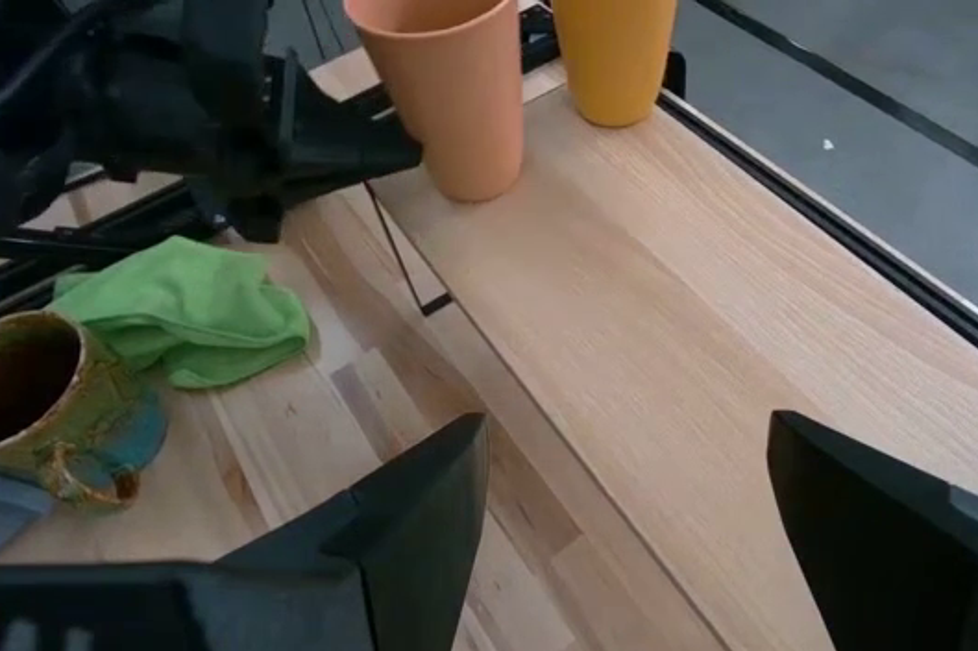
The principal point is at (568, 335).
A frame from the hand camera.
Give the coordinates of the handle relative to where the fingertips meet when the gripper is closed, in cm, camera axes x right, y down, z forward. (-33.0, 7.4, 25.9)
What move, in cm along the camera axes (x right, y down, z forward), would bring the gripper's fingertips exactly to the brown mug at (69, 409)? (-33.3, 2.9, 26.6)
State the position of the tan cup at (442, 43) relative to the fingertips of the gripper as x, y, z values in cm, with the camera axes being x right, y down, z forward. (-7.7, -15.7, 17.7)
